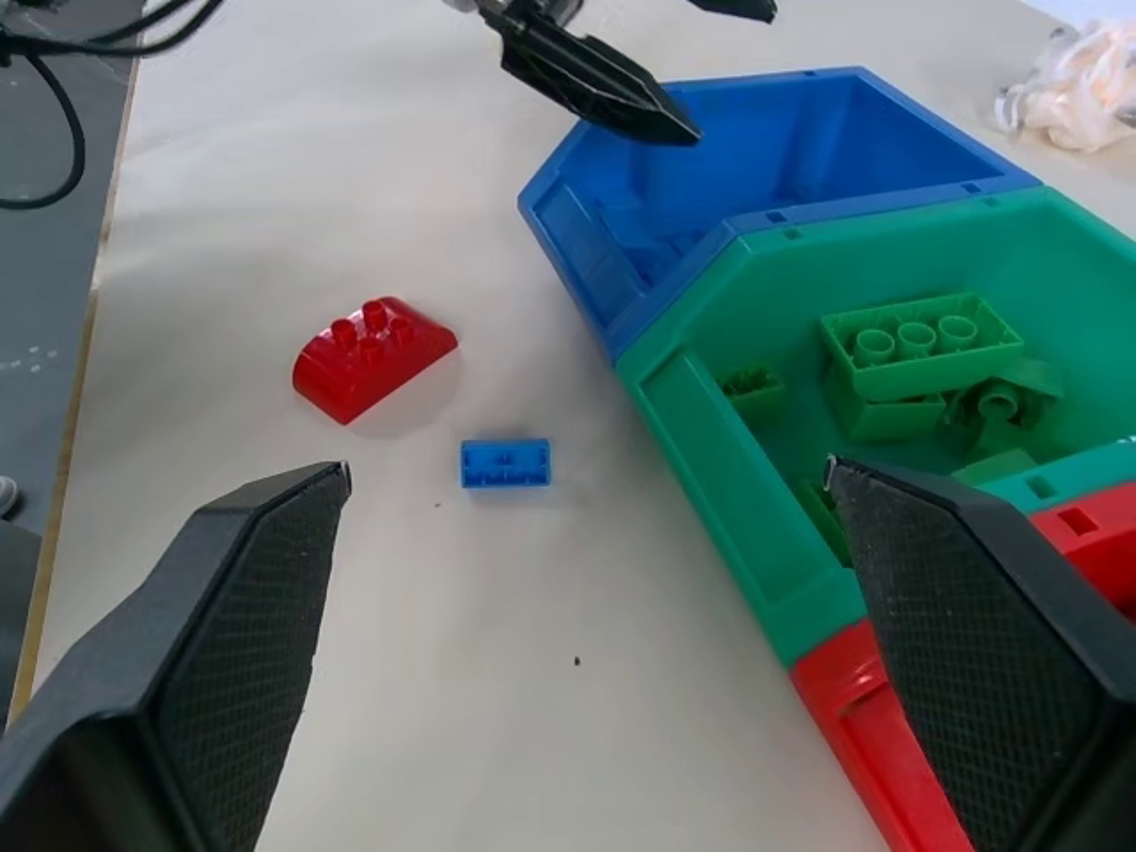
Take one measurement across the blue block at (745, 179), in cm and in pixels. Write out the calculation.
Physical size ≈ 17.5 cm
Opposite edges: (553, 260), (921, 106)
Size in the image = √((921 − 553)² + (260 − 106)²) = 399 px
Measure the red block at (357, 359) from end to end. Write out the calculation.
Physical size ≈ 5.6 cm
Opposite edges: (305, 396), (422, 315)
Size in the image = √((422 − 305)² + (396 − 315)²) = 142 px
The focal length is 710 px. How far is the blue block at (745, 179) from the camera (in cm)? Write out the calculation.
Depth = focal length × physical size ÷ size in the image = 710 × 17.5 ÷ 399 = 31.1 cm
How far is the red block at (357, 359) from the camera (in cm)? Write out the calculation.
Depth = focal length × physical size ÷ size in the image = 710 × 5.6 ÷ 142 = 28.0 cm
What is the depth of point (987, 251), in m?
0.259
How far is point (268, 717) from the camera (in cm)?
7.2
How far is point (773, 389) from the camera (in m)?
0.250
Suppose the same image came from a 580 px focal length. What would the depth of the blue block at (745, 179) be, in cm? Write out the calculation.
Depth = focal length × physical size ÷ size in the image = 580 × 17.5 ÷ 399 = 25.4 cm
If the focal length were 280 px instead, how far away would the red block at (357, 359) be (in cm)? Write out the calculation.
Depth = focal length × physical size ÷ size in the image = 280 × 5.6 ÷ 142 = 11.0 cm
